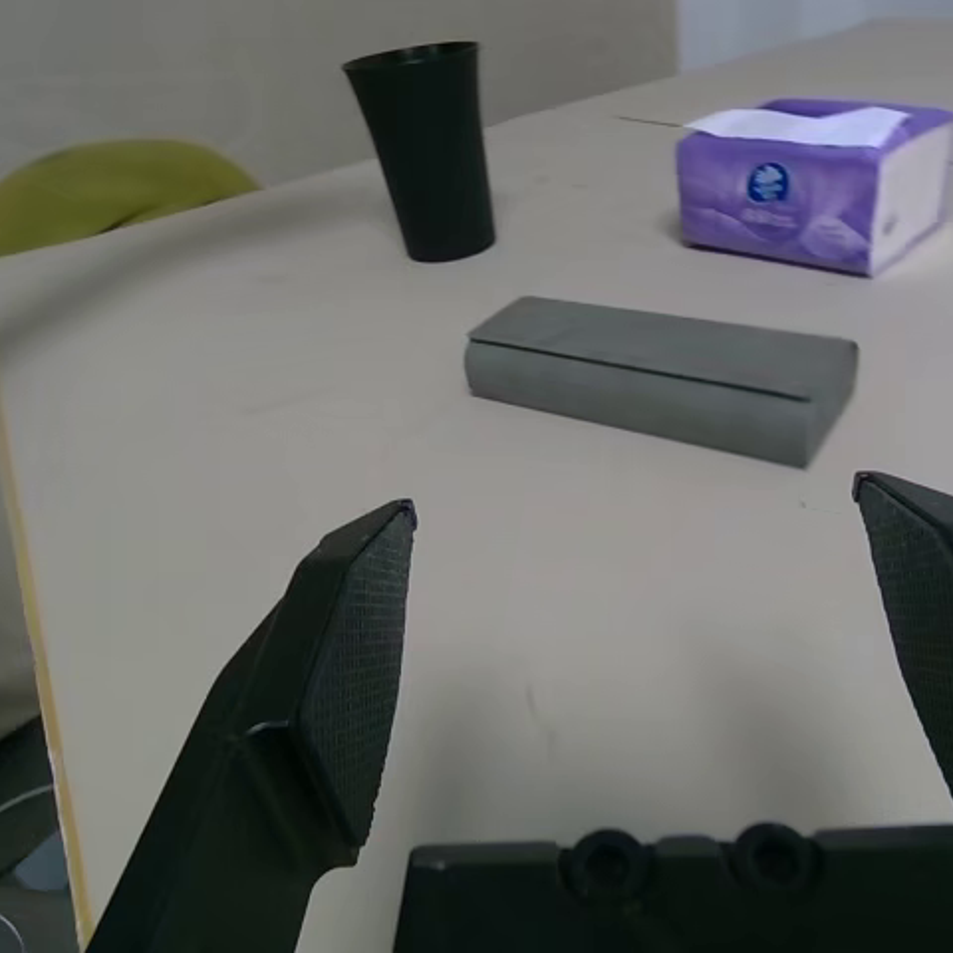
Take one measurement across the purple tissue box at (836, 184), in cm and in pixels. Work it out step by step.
Real size: about 15.1 cm
Edge pixels: (677, 170), (944, 195)
Size in pixels = sqrt((944 - 677)^2 + (195 - 170)^2) = 268 px
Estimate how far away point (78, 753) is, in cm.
21.7
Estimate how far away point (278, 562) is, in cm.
27.5
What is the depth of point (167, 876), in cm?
6.6
